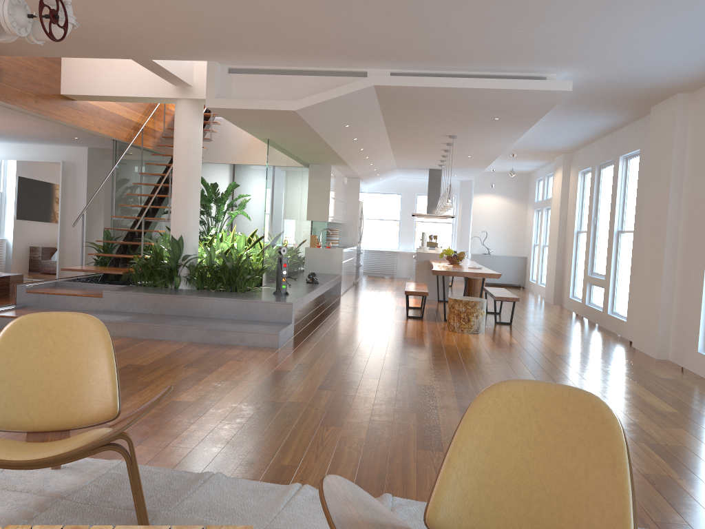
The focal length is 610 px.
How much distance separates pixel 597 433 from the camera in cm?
172

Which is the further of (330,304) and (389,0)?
(330,304)

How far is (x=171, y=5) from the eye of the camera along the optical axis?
4377 millimetres

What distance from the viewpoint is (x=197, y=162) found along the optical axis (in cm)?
718

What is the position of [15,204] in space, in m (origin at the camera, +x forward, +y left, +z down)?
(10.62, 5.86, -1.04)

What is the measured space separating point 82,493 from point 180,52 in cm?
424

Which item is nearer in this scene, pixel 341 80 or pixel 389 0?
pixel 389 0

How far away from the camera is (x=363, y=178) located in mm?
13251

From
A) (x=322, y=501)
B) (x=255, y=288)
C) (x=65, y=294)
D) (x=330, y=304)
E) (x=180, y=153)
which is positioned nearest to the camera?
(x=322, y=501)

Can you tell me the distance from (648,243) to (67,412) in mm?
6111

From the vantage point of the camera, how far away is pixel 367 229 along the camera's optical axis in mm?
15828

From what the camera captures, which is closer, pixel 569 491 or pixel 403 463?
pixel 569 491

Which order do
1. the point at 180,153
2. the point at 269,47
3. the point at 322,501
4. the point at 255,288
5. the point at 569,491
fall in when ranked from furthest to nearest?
1. the point at 255,288
2. the point at 180,153
3. the point at 269,47
4. the point at 569,491
5. the point at 322,501

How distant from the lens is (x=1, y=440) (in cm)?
224

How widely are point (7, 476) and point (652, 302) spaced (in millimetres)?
6063

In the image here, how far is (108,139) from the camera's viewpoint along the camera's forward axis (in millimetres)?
8795

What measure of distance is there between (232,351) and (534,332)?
398 centimetres

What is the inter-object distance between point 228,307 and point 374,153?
4494 millimetres

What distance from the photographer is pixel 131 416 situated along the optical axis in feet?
7.73

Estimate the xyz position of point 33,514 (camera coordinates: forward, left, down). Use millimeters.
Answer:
(2351, 1229, 961)

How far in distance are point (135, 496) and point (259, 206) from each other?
31.0 ft

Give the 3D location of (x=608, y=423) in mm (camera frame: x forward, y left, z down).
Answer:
(1719, -722, 447)

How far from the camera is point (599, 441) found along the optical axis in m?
1.71
